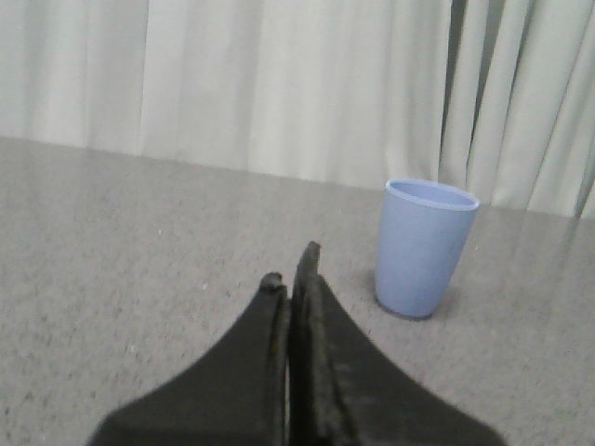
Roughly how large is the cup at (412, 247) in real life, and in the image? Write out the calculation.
True size ≈ 12.6 cm
Edges: (389, 310), (437, 183)
Size in pixels = √((437 − 389)² + (310 − 183)²) = 136 px
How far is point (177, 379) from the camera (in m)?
0.071
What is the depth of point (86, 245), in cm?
44.2
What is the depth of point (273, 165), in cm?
79.5
